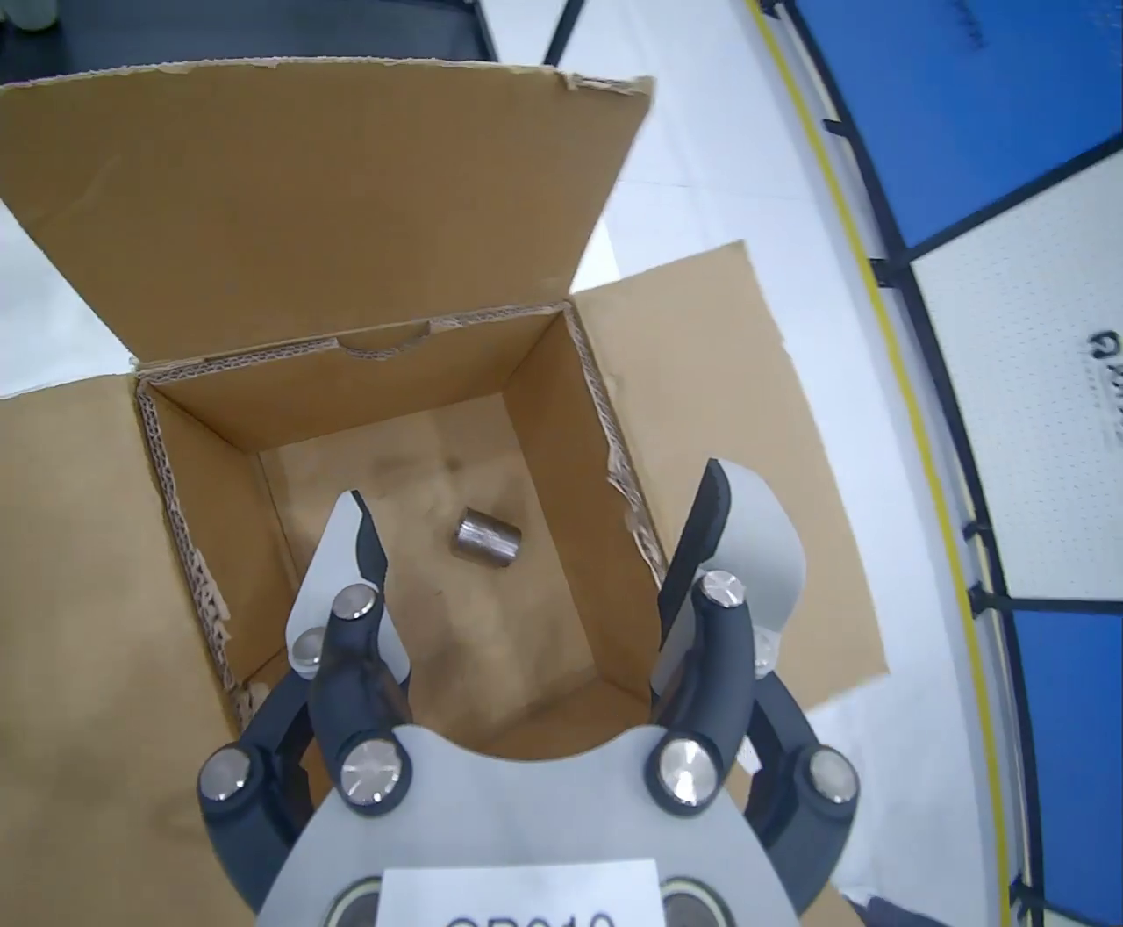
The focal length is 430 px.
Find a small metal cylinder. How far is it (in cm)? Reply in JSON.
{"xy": [487, 538], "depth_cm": 35.6}
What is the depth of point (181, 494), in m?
0.189
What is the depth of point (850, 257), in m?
1.704
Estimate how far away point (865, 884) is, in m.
1.239
